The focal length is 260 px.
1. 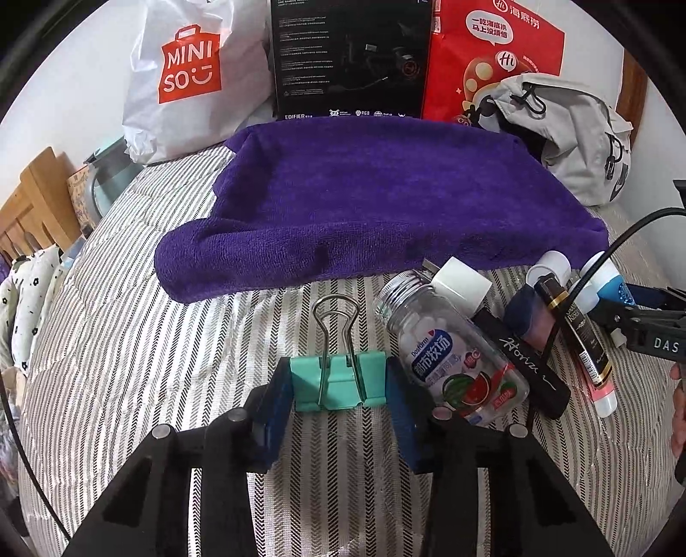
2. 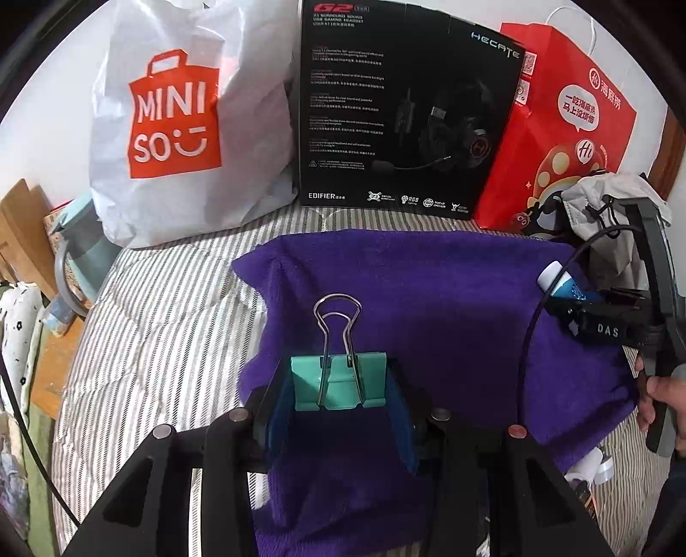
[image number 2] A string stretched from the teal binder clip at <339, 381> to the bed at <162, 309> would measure 18 cm.
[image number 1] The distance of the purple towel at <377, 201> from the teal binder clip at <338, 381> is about 15 cm.
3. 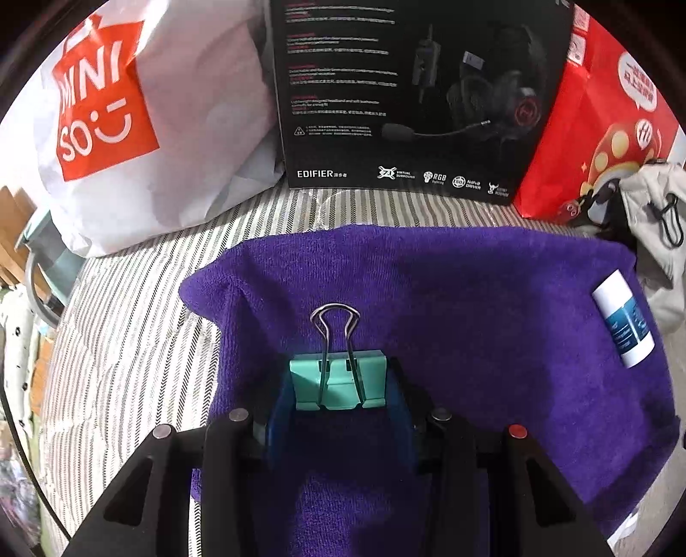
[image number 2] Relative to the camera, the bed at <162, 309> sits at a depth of 20 cm.
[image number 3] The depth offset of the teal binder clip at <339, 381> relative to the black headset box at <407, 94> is -2 cm.
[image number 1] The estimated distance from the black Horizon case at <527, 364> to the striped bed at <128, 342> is 24 cm.
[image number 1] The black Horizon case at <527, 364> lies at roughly 11 cm from the camera.
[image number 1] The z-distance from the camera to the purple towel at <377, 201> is 20 cm.
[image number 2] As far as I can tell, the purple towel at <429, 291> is 21 cm from the camera.
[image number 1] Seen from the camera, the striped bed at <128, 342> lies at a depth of 13 cm.
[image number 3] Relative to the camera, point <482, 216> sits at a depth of 20 cm.
